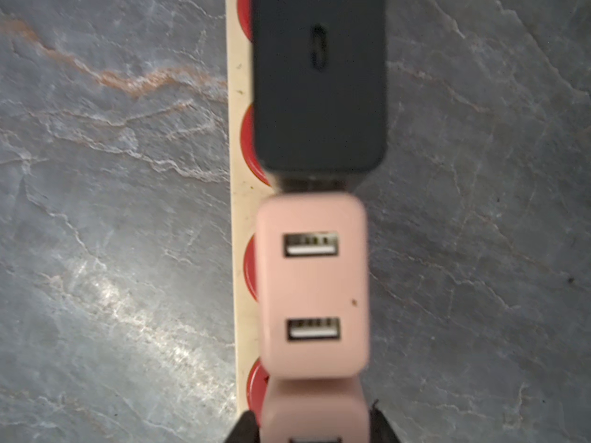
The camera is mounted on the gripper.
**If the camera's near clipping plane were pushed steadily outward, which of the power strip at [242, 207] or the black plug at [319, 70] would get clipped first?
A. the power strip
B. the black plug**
B.

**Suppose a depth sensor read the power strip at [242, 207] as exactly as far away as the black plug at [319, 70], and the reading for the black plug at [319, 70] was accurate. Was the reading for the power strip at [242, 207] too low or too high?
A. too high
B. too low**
B.

